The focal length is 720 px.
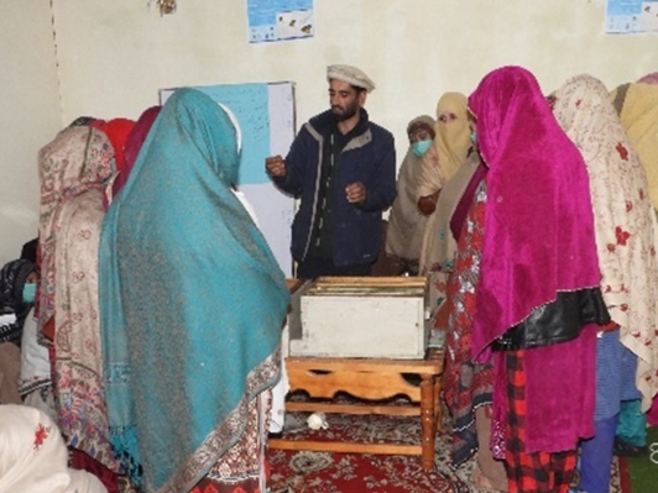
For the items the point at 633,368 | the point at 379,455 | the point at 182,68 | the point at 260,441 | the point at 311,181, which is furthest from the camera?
the point at 182,68

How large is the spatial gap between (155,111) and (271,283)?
0.77 meters

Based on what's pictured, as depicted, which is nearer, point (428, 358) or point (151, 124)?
point (151, 124)

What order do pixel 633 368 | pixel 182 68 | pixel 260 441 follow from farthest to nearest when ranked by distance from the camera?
pixel 182 68 → pixel 633 368 → pixel 260 441

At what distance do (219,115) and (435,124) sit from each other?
2195 millimetres

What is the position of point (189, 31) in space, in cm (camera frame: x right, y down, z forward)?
(-88, -137, 458)

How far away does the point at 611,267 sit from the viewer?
7.77 ft

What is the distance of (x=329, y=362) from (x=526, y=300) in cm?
90

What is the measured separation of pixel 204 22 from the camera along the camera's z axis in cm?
455

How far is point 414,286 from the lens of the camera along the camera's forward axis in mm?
2904

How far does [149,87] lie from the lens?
474 cm

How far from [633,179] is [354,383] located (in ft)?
4.29

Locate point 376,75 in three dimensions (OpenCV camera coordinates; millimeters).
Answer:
(293, -1044, 4371)

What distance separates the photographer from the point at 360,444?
3.09 meters

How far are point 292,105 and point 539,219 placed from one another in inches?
103

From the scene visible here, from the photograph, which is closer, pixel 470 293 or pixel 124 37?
pixel 470 293

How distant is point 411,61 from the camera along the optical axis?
14.1 feet

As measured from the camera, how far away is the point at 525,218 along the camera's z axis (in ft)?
7.20

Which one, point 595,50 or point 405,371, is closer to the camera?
point 405,371

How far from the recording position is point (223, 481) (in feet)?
7.01

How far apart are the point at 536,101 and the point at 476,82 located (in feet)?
6.83

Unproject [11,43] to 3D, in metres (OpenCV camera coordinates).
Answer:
(-1.88, -1.20, 4.31)

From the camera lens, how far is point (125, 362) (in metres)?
2.22
